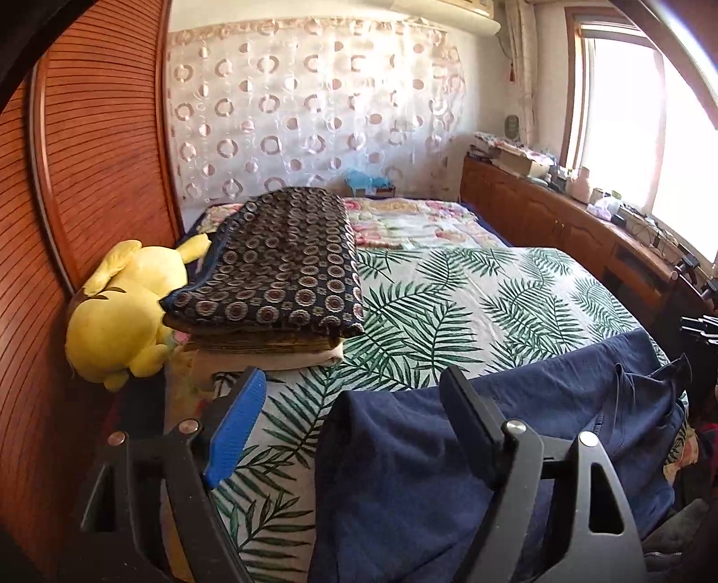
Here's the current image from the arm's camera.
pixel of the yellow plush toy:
(121, 314)
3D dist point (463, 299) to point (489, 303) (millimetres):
37
